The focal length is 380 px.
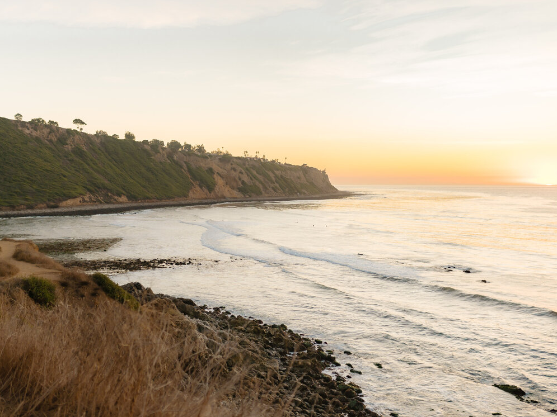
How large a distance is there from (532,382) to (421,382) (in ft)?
10.6

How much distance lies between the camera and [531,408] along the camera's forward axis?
9944 mm

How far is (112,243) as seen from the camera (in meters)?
36.0

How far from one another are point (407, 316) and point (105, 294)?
1251 centimetres

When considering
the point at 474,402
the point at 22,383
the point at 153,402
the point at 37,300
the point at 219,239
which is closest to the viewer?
the point at 153,402

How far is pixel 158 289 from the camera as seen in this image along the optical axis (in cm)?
2052

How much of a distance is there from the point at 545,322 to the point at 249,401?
1693 centimetres

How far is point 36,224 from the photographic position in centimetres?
5116

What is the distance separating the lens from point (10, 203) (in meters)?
70.0

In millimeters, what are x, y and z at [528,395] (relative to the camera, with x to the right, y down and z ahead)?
(6803, 5110, 10566)

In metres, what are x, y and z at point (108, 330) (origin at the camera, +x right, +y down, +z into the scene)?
(-2.27, 1.63, 5.09)

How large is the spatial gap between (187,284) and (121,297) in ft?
23.0

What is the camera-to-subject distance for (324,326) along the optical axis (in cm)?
1541

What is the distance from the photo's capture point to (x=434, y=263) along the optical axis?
28.7 metres

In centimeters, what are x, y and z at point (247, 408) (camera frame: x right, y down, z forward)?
(-33, 210, 400)

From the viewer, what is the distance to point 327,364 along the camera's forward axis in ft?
39.7

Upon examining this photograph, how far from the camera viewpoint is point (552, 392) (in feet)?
35.2

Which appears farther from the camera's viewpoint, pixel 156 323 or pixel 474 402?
pixel 474 402

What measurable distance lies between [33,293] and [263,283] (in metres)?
11.9

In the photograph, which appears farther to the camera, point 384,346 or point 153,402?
point 384,346

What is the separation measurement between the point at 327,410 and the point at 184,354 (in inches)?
254

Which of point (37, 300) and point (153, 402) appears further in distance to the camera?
point (37, 300)

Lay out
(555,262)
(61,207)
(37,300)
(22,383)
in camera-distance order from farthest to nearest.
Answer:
(61,207) → (555,262) → (37,300) → (22,383)
